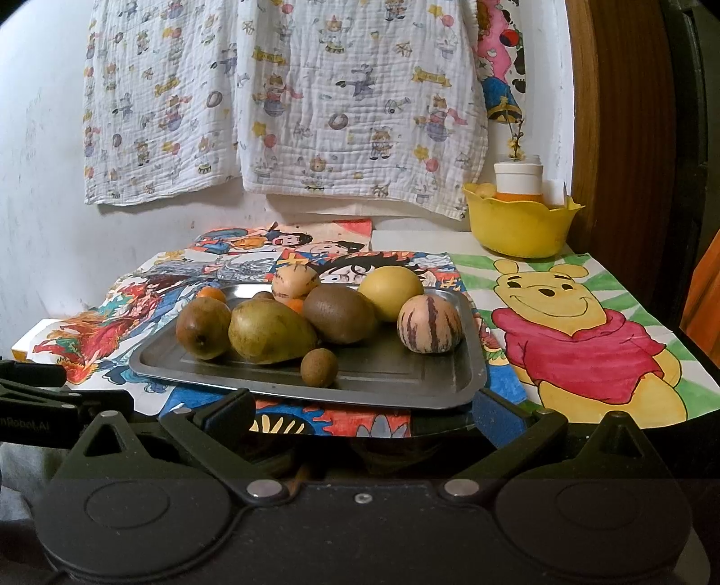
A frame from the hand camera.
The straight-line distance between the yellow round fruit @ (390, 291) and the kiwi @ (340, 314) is 56 millimetres.
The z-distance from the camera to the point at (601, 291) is 377 millimetres.
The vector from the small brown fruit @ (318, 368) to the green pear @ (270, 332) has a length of 48 millimetres.
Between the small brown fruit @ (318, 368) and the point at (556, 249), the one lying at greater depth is the point at (556, 249).
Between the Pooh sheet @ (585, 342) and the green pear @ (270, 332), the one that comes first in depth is the green pear.
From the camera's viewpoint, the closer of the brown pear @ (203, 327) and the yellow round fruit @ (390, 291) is the brown pear.
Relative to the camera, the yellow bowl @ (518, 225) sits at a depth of 449 millimetres.
